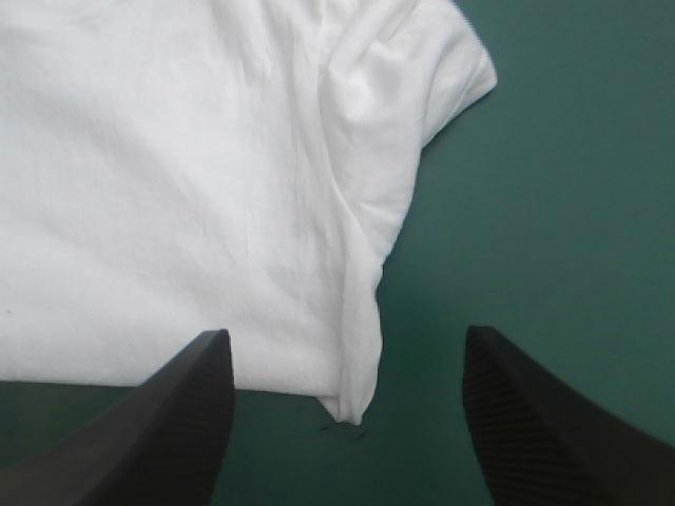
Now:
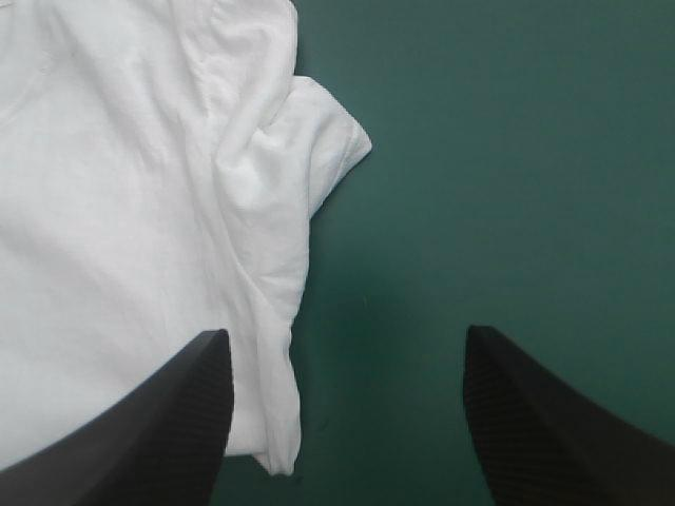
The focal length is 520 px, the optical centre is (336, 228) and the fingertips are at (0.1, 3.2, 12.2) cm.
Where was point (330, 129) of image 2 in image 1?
[457, 50]
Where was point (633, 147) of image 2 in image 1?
out of view
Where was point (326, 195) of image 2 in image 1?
[439, 128]
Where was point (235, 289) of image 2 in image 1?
[328, 216]
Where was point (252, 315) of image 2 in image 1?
[343, 245]
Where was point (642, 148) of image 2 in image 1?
out of view
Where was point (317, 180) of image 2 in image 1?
[434, 108]
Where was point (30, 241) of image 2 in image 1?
[118, 140]
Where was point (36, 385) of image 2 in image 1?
[107, 289]
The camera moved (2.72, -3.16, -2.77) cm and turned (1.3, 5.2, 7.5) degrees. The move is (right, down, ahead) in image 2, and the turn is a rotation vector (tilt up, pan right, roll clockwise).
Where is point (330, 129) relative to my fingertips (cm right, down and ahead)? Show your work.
Same point in image 1: (457, 50)
Lens distortion: small
Corrected for the turn = (457, 50) rotated by (-1.3, -5.2, -7.5) degrees = (385, 55)
Shift in y = 55 - 129 = -74 px
Pixels from centre = 55 - 228 = -173 px
Depth = (focal length × move down - pixels from centre × move ahead) / shift = (520 × (-3.16) - (-173) × (-2.77)) / (-74) = (-1643.2 - 479.21) / (-74) = -2122.41 / (-74) = 28.7 cm
Right of the camera = (x - centre x) × depth / focal length = (330 - 336) × 28.7 / 520 = -0.3 cm
Down from the camera = (y - centre y) × depth / focal length = (129 - 228) × 28.7 / 520 = -5.5 cm
From the fingertips = (right, down, depth) - fingertips = (-0.3, -5.5, 28.7) - (0.1, 3.2, 12.2) = (-0.4, -8.7, 16.5) cm
Between the fingers? no
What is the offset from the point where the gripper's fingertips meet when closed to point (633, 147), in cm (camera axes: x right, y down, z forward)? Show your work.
Same point in image 1: out of view, so can't triangulate
Depth ≈ 30.7 cm
Right of the camera ≈ 17.3 cm
Down from the camera ≈ -4.8 cm
From the fingertips = (right, down, depth) - fingertips = (17.3, -4.8, 30.7) - (0.1, 3.2, 12.2) = (17.2, -8.0, 18.5) cm
Between the fingers? no
